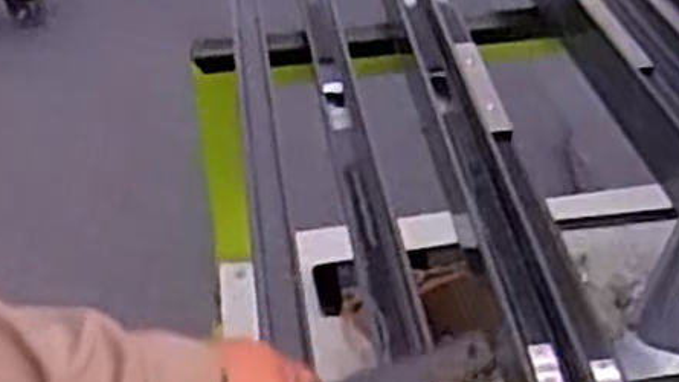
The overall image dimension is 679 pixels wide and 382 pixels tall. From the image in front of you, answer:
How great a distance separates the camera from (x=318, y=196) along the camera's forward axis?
46.11 inches

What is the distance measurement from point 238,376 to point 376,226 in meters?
0.273

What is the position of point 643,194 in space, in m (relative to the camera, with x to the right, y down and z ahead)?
(0.333, 0.005, 1.207)

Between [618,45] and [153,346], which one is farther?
[618,45]

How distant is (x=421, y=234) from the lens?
128.0 centimetres

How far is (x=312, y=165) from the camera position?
44.92 inches

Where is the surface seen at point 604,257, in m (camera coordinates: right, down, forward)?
(0.276, 0.069, 1.153)

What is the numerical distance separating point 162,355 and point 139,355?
1.1 cm

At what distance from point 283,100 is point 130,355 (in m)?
0.663

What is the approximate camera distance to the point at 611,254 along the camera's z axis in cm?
115.5

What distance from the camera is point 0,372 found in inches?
16.69

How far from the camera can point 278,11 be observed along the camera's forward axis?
123.2 centimetres

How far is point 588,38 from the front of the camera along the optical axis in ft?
3.539

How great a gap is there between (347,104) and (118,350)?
20.12 inches

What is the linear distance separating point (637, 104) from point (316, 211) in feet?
1.353

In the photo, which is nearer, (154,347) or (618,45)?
(154,347)

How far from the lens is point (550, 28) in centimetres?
110.5

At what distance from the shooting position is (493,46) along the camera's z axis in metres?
1.112

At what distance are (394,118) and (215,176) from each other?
196mm

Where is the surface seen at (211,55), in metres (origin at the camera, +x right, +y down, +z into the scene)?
(-0.123, -0.130, 1.081)
